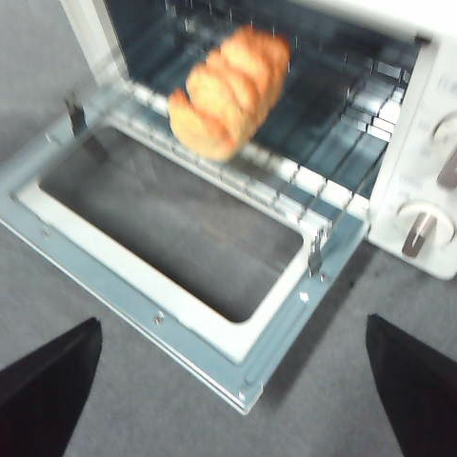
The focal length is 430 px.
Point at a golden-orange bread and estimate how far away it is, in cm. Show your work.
Pixel: (203, 133)
Edges: (168, 105), (229, 156)
Apparent size = √((229 − 168)² + (156 − 105)²) = 80 px
True size ≈ 5.7 cm
Distance = focal length × true size / apparent size = 430 × 5.7 / 80 = 30.6 cm
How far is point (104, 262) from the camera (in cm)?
33.0
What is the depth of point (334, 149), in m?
0.39
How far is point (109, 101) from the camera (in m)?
0.46
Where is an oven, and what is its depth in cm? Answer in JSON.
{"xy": [391, 142], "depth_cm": 25.2}
